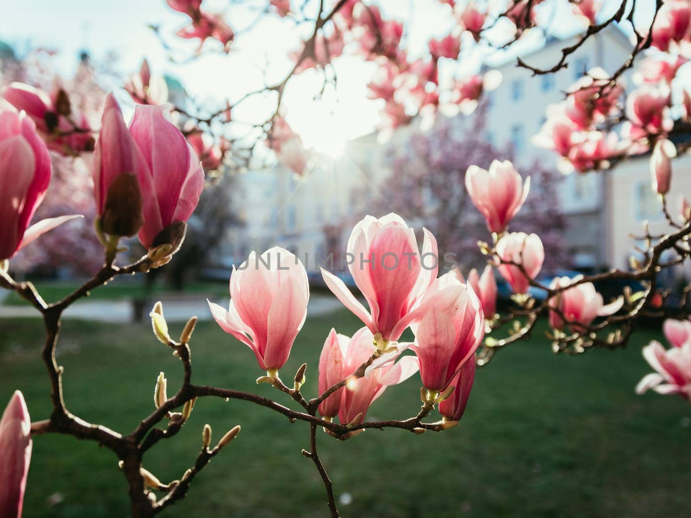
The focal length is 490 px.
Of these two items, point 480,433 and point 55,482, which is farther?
point 480,433

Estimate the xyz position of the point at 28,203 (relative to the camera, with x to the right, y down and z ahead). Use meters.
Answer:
(-0.32, -0.06, 0.49)

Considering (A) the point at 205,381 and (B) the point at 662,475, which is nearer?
(B) the point at 662,475

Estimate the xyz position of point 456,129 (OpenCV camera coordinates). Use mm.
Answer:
(3324, -3877, 14606)

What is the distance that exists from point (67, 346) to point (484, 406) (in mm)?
6865

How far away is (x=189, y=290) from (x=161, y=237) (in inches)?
839

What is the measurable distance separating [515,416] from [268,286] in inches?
192

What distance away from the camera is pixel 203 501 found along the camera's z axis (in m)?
3.10

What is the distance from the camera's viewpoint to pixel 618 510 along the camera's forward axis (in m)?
3.12

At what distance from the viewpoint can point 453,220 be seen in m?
11.1

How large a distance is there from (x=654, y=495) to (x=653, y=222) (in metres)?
13.1

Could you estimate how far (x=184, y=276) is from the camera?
20.8 meters

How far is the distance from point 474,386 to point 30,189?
232 inches

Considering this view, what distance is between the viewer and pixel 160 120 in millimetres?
515

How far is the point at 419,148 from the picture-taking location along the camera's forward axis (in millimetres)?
13148

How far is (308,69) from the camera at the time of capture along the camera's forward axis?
7.69 feet

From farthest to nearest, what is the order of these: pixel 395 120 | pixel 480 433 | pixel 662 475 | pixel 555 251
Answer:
pixel 555 251
pixel 480 433
pixel 662 475
pixel 395 120

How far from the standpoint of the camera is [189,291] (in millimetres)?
19946

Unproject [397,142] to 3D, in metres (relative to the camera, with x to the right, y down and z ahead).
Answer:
(1.85, -4.15, 17.32)

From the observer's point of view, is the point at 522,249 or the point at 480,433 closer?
the point at 522,249

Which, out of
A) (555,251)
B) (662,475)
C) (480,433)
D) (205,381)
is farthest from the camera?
(555,251)

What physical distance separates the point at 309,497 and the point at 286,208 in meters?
25.1

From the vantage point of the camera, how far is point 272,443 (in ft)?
13.3
